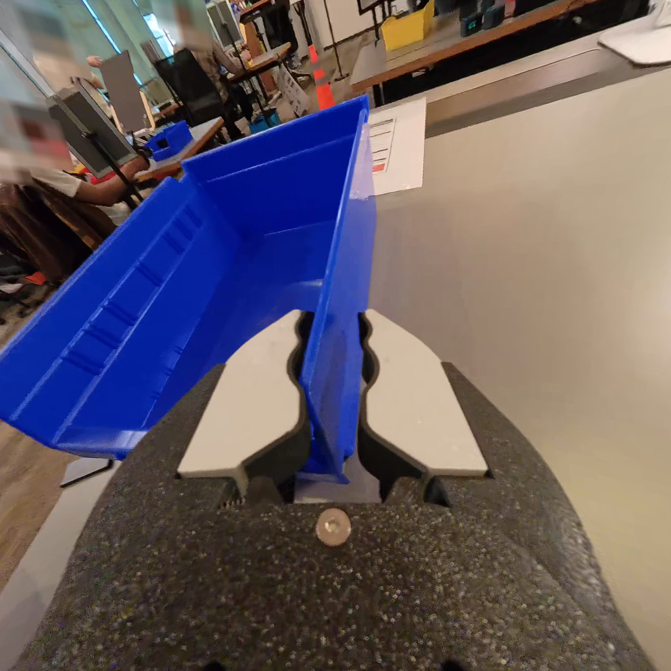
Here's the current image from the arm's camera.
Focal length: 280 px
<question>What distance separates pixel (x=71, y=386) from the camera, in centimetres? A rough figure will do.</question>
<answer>~20 cm</answer>
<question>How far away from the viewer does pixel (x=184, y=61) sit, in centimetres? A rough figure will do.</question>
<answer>~277 cm</answer>
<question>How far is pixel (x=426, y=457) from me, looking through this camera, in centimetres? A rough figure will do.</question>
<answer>~7 cm</answer>
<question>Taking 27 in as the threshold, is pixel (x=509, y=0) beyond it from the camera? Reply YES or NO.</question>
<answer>YES</answer>
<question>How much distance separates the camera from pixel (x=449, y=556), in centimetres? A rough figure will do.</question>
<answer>~5 cm</answer>
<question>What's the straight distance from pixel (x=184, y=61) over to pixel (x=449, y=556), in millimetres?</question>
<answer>~4137 mm</answer>
